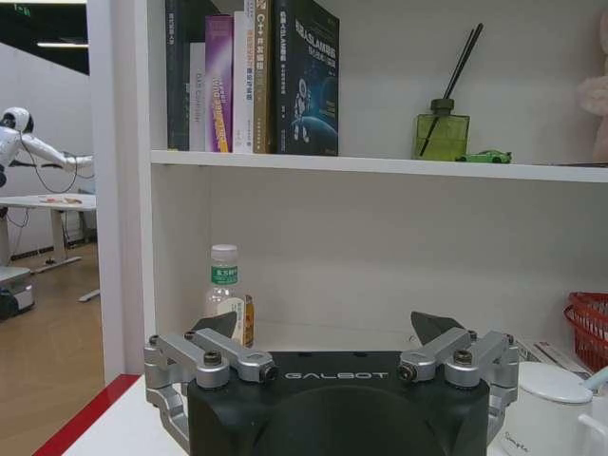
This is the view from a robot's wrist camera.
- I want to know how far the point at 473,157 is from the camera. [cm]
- 57.3 centimeters
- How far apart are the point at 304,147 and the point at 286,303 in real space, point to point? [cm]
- 35.0 centimeters
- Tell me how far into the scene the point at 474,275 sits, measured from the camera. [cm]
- 74.1 centimeters
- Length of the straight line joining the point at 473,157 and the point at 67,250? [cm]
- 501.5 centimeters
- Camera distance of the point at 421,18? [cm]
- 67.2 centimeters
